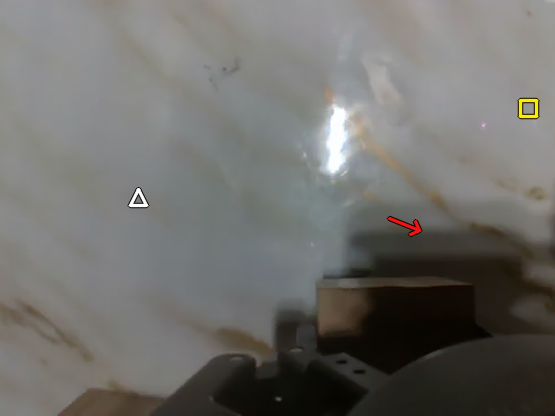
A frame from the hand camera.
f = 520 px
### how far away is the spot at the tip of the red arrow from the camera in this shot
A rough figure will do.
The depth is 35 cm.

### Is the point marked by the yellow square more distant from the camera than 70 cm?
no

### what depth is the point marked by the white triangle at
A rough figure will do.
Close to 38 cm.

